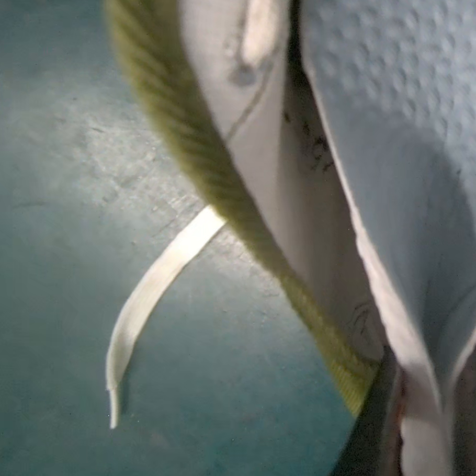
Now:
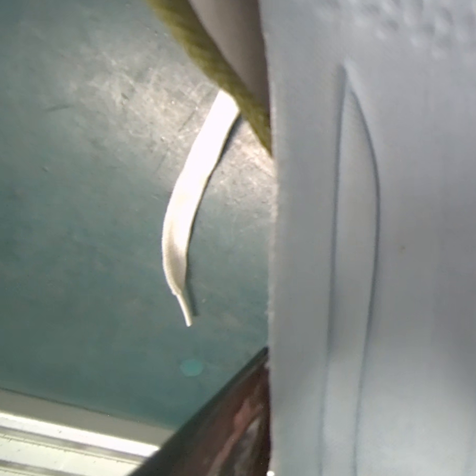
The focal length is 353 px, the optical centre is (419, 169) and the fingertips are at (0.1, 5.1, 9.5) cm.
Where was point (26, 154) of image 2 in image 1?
out of view
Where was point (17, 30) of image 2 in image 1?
[14, 131]
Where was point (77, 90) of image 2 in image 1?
[57, 190]
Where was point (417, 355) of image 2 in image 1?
out of view
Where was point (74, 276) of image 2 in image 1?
out of view
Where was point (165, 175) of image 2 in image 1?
[126, 278]
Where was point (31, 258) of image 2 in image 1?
out of view
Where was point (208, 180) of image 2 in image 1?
[171, 286]
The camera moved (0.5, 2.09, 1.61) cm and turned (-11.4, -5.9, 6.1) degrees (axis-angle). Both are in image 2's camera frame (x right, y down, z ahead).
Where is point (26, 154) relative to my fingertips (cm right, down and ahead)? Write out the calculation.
In image 1: out of view, so can't triangulate
Depth by eye ~ 14.0 cm
Right of the camera = (x - centre x) * depth / focal length = (26 - 419) * 14.0 / 353 = -15.6 cm
Down from the camera = (y - centre y) * depth / focal length = (154 - 169) * 14.0 / 353 = -0.6 cm
Offset = (right, down, depth) - fingertips = (-15.6, -0.6, 14.0) - (0.1, 5.1, 9.5) = (-15.7, -5.7, 4.5) cm
Would the fingertips close on that exact spot? no
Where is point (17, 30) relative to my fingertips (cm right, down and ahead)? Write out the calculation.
In image 1: (14, 131)
Lens distortion: small
Corrected for the turn = (14, 131) rotated by (11.4, 5.9, -6.1) degrees = (75, 104)
Shift in y = 104 - 30 = 74 px
Pixels from centre = 104 - 169 = -65 px
Depth = (focal length * move down - pixels from centre * move ahead) / shift = (353 * 2.09 - (-65) * 1.61) / 74 = (737.77 - (-104.65)) / 74 = 842.42 / 74 = 11.4 cm
Right of the camera ~ -13.1 cm
Down from the camera ~ -4.2 cm
Offset = (right, down, depth) - fingertips = (-13.1, -4.2, 11.4) - (0.1, 5.1, 9.5) = (-13.2, -9.3, 1.9) cm
Would the fingertips close on that exact spot? no
